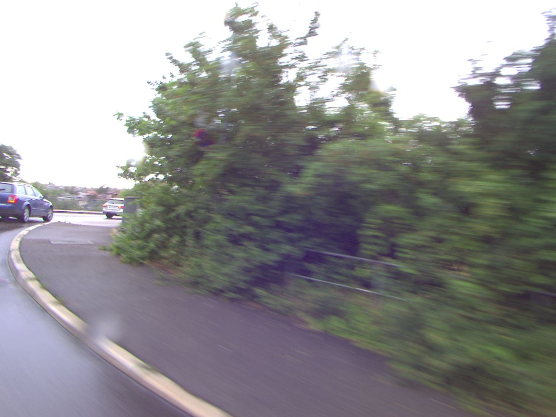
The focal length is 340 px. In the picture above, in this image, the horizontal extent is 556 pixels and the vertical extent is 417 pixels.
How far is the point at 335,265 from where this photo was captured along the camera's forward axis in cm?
542

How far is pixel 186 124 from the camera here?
7.21m

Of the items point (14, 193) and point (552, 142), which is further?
point (14, 193)

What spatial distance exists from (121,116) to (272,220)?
15.3ft

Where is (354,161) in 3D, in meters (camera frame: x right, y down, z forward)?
(1.19, -0.71, 5.29)

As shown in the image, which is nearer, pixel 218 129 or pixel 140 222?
pixel 218 129

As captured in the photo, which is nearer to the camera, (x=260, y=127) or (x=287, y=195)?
(x=287, y=195)

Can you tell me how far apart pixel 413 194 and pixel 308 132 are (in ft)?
6.23

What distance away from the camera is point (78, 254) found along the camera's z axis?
7.13 metres

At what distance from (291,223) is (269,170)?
94 centimetres

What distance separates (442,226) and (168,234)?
5675 mm

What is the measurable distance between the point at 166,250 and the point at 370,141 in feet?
15.8

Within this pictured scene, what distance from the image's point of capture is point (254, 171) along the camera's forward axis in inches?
231

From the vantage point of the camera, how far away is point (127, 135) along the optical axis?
7.96 m

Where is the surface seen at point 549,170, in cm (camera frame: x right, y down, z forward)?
(333, -45, 403)

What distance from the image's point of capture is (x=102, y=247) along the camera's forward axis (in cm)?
779

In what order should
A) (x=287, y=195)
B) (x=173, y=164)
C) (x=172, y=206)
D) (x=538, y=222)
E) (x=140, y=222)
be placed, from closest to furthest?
(x=538, y=222) < (x=287, y=195) < (x=140, y=222) < (x=172, y=206) < (x=173, y=164)

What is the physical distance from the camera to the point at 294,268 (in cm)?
587

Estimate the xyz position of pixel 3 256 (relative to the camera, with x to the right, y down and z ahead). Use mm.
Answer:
(-5369, 922, 7007)

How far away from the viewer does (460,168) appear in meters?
4.34

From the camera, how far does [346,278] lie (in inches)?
211

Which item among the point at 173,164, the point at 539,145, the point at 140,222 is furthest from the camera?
the point at 173,164

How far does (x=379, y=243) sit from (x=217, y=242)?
2847 millimetres
